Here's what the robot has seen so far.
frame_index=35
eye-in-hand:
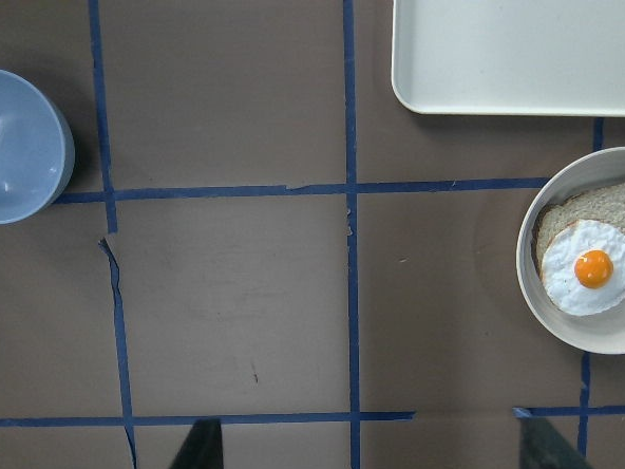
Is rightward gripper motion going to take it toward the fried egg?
yes
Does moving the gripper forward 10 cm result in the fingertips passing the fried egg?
no
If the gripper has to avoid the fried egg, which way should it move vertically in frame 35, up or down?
down
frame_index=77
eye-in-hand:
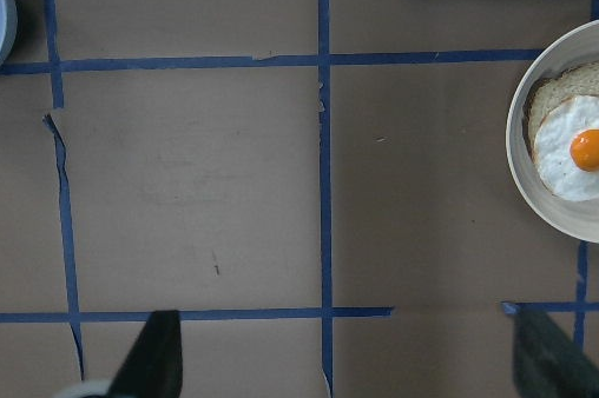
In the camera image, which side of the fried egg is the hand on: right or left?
left
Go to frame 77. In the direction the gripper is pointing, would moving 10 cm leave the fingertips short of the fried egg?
yes
